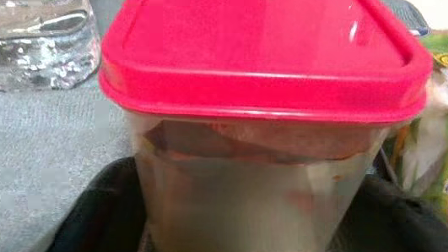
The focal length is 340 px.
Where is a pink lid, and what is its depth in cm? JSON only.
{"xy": [260, 104], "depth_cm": 5.7}
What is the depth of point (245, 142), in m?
0.07
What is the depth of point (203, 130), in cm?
6.4
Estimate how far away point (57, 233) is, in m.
0.06
